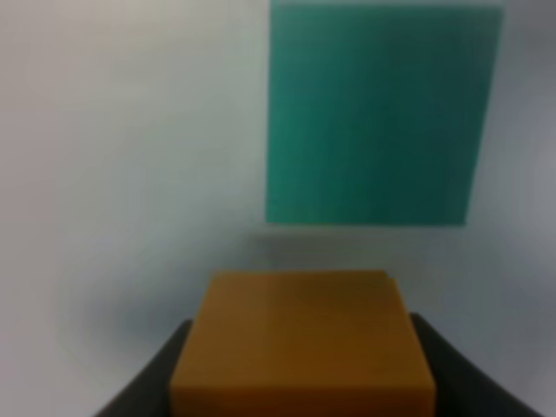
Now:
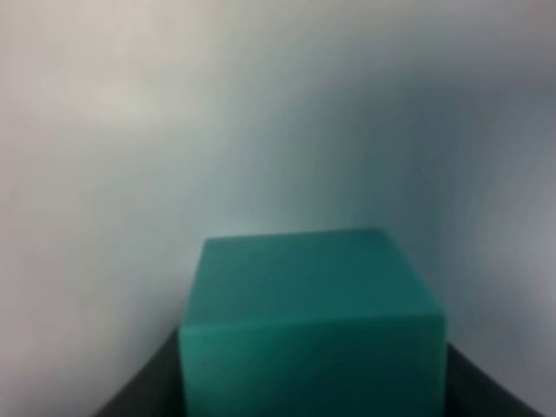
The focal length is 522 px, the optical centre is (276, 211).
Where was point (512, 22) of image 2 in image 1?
out of view
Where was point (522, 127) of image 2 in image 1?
out of view
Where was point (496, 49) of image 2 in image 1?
out of view
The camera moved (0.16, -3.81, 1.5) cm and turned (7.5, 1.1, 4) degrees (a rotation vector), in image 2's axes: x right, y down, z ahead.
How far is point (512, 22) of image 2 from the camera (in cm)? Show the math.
In image 1: out of view, so can't triangulate
Depth: about 12.1 cm
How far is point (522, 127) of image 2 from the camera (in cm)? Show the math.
In image 1: out of view, so can't triangulate
Depth: about 12.9 cm
